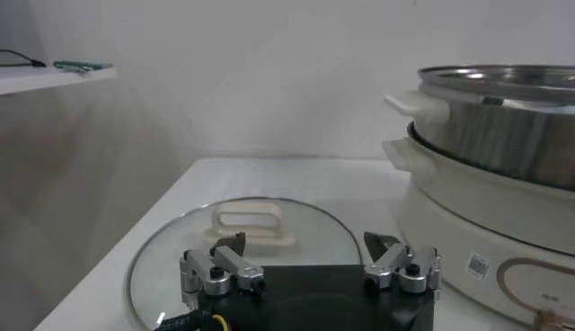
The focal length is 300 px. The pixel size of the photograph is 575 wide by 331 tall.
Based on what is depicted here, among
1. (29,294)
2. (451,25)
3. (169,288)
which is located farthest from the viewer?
(29,294)

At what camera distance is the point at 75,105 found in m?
0.67

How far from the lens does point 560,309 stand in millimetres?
243

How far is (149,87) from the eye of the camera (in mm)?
649

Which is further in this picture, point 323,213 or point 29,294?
point 29,294

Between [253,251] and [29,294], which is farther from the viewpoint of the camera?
[29,294]

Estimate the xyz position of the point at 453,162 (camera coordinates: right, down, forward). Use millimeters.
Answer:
(152, -6, 274)

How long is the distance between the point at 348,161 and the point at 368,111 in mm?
118

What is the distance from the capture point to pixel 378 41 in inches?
23.25

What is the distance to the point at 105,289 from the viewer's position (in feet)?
1.08

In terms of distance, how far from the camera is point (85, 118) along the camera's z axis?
682mm

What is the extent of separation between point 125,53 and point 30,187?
1.487ft

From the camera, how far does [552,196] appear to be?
0.22m

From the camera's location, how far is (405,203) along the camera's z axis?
0.40 m

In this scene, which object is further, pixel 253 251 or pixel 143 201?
pixel 143 201

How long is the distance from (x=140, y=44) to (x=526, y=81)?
693 mm

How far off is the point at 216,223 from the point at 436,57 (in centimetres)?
54.0

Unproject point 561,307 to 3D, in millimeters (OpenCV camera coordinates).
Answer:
(224, 114, 242)

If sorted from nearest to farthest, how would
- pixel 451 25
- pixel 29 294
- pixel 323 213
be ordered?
pixel 323 213 < pixel 451 25 < pixel 29 294

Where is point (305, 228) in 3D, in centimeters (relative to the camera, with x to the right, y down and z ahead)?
(2.1, 8.7, 42.6)

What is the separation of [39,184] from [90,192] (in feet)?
0.43

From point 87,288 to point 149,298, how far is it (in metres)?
0.08

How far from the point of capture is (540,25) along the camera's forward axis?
22.38 inches
